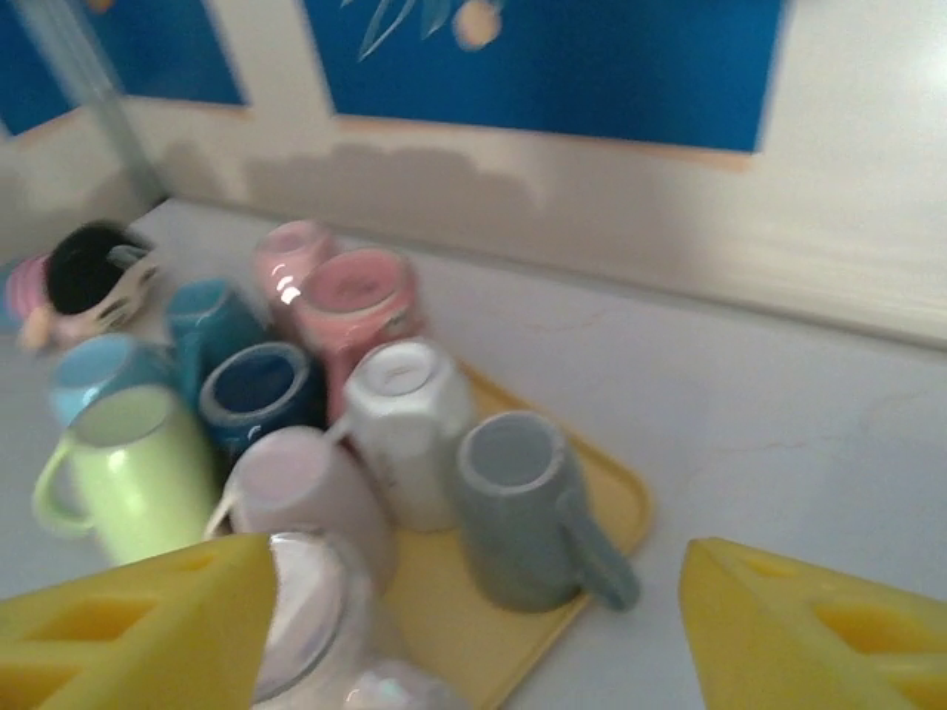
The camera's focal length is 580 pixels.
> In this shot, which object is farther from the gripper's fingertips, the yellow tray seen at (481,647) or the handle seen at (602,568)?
yellow tray
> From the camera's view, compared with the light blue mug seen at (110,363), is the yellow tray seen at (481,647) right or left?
right
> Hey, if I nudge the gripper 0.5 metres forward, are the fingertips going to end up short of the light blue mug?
nope
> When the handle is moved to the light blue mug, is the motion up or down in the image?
up
